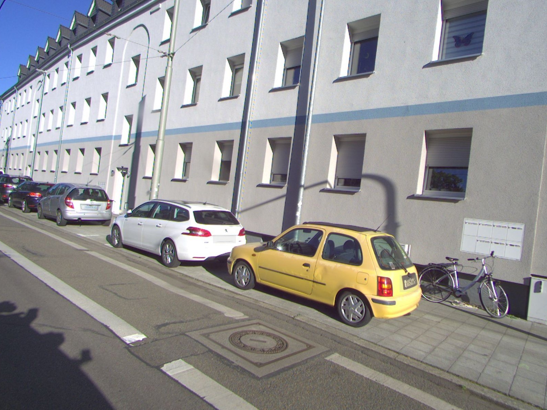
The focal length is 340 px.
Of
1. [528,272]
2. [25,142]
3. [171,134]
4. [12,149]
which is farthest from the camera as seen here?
[12,149]

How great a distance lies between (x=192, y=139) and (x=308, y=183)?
243 inches

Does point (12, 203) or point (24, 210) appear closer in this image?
point (24, 210)

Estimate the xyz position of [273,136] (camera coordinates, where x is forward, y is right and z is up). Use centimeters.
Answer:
(1096, 1, 213)

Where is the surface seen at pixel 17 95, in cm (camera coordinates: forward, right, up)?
(3829, -2740, 1130)

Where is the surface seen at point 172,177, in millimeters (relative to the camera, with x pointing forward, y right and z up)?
(14739, -4284, 1109)

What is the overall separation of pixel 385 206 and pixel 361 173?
133 cm

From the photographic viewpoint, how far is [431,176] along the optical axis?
26.6 feet

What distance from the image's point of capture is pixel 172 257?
7.62 meters

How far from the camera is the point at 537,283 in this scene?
6.01 meters

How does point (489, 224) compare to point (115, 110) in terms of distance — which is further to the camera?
point (115, 110)

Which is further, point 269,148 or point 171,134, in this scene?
point 171,134

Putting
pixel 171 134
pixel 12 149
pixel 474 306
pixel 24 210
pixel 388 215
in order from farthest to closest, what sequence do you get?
pixel 12 149
pixel 24 210
pixel 171 134
pixel 388 215
pixel 474 306

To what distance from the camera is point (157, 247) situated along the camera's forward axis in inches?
318

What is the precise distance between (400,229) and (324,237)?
3298 millimetres

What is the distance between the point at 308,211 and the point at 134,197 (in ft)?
34.5

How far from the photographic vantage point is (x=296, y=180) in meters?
10.2

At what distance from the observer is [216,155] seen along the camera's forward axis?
1303 centimetres

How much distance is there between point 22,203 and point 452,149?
60.5 ft

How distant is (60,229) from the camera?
12420 millimetres

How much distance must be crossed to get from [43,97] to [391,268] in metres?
33.9

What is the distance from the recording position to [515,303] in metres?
6.32

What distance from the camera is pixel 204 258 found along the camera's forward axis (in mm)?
7326
